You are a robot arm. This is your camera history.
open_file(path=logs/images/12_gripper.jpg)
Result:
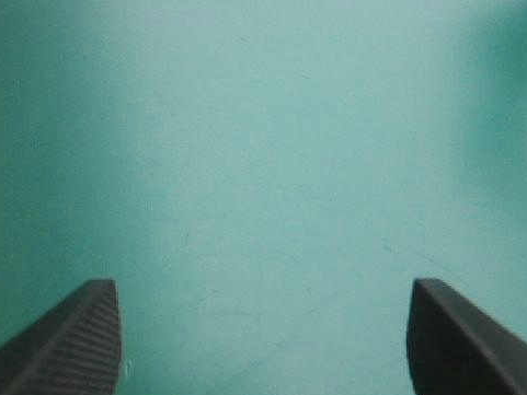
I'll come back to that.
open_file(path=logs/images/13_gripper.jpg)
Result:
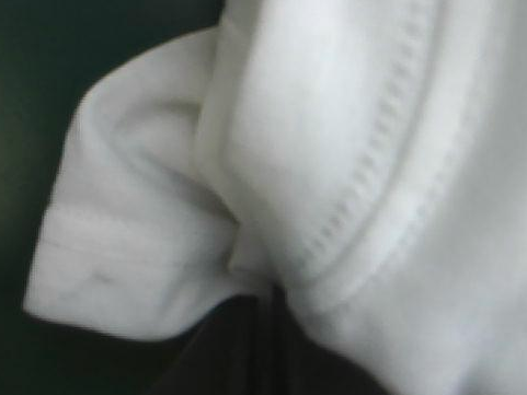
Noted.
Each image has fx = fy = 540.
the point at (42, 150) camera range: 0.107m
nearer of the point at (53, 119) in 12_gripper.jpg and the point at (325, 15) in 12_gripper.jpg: The point at (53, 119) in 12_gripper.jpg
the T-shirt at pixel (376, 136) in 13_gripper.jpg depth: 0.092m
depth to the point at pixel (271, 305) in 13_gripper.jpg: 0.108m
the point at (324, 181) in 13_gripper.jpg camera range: 0.093m
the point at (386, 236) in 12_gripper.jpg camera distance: 0.314m
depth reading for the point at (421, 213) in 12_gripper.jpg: 0.323m
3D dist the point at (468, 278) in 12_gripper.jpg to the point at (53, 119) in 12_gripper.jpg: 0.252m
